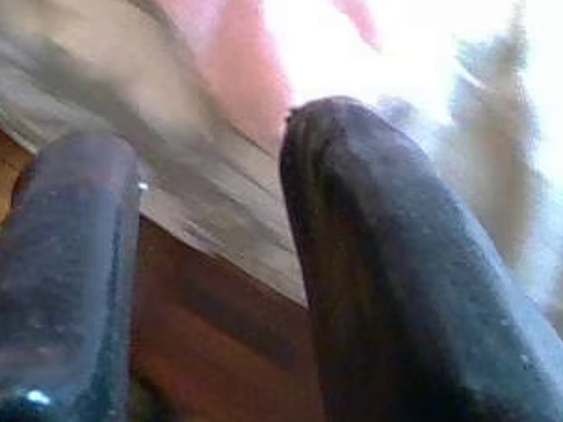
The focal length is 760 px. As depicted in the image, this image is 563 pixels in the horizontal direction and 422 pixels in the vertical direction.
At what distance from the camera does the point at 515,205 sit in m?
0.281

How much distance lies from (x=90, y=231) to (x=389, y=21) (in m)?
0.200

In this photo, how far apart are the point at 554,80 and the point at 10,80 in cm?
23.3

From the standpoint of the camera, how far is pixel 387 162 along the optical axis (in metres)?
0.078

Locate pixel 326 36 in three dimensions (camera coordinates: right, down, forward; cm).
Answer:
(1.3, -5.6, 24.4)

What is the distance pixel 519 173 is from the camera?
27.7 centimetres

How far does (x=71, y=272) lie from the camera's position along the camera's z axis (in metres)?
0.062

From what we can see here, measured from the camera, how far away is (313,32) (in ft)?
0.796

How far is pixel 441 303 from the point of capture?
0.204 feet

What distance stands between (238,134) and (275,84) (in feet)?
0.123

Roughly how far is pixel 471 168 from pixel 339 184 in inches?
8.30

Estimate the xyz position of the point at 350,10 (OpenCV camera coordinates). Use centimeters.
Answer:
(2.1, -6.5, 24.4)

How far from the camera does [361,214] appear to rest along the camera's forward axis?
0.236 ft

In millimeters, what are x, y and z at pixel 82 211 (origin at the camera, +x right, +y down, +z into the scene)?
(-19, 0, 69)

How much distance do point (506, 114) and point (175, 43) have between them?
12.0 cm

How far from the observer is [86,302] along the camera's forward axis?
6.1cm

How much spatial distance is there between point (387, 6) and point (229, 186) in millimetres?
110

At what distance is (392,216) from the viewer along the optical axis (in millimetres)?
70

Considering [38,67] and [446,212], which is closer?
[446,212]
